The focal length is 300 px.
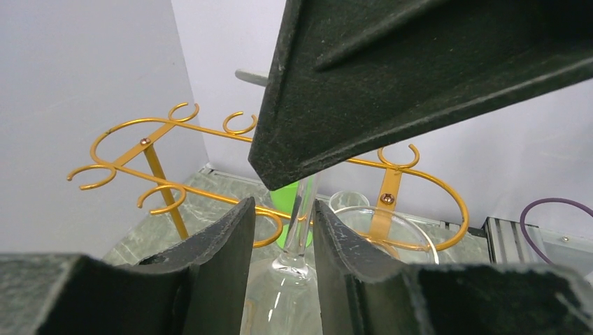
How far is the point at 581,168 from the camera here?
52.5cm

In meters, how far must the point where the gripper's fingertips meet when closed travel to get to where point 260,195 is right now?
0.59

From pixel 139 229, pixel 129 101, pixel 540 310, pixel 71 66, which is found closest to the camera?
pixel 540 310

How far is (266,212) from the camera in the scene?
0.21m

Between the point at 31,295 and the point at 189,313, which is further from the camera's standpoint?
the point at 189,313

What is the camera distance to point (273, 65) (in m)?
0.07

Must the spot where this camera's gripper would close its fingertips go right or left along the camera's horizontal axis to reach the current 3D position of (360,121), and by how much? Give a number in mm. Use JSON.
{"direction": "right", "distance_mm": 22}

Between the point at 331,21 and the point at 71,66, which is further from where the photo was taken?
the point at 71,66

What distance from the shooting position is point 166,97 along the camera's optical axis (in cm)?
67.2

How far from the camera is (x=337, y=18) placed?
6.7cm

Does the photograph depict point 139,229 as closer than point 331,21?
No

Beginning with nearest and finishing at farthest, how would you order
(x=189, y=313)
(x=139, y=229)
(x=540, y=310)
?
(x=540, y=310) < (x=189, y=313) < (x=139, y=229)

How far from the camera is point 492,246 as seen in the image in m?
0.59

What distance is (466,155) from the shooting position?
1.922 feet

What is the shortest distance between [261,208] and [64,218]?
488 mm

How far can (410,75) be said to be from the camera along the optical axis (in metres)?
0.07

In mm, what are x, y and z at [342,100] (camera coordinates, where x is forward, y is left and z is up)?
(74, -11, 17)

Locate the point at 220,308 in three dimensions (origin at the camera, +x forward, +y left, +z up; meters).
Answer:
(0.080, 0.020, -0.037)

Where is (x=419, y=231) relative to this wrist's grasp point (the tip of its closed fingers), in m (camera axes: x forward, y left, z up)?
(0.039, -0.084, -0.021)

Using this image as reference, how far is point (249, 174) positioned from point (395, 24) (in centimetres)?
78.7

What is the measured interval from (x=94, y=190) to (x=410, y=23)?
2.098ft

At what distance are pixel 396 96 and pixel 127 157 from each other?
27.0 centimetres

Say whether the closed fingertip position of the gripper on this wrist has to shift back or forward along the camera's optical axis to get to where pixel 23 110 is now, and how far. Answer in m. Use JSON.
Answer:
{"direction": "forward", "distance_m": 0.285}

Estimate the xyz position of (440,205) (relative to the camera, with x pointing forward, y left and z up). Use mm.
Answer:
(673, -324, -81)

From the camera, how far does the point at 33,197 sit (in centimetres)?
46.6

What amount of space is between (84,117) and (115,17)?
0.18 meters
